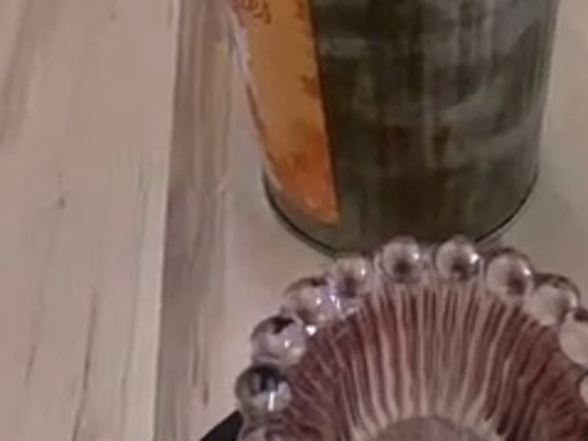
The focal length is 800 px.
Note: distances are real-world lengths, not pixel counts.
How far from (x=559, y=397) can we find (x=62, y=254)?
16.7 cm

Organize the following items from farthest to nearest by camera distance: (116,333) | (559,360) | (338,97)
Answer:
(116,333), (338,97), (559,360)

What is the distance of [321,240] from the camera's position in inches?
7.98

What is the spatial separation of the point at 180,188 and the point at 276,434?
158mm

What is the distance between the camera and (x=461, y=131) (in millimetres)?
171

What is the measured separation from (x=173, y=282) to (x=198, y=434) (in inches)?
1.76

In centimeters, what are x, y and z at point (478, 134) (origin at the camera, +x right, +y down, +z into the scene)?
(4.1, -1.9, 17.5)

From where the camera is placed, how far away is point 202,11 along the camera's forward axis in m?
0.288

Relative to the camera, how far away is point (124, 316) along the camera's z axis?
200 millimetres

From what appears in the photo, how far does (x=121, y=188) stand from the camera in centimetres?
23.2

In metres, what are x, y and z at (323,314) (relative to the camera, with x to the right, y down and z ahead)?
(0.003, 0.010, 0.081)

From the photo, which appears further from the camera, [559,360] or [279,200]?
[279,200]

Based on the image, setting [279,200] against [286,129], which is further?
[279,200]

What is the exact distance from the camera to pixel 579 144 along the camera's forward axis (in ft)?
0.725

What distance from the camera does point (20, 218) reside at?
0.229 metres

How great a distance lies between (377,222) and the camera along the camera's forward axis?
190 mm

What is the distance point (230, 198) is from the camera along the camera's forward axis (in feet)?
0.734

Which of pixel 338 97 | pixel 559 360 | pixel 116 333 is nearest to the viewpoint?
pixel 559 360

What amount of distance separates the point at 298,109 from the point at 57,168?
3.83 inches

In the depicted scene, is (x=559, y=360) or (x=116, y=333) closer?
(x=559, y=360)

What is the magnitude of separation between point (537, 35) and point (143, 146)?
0.123m

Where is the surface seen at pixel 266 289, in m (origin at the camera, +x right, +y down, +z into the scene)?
(-0.006, 0.017, 0.200)
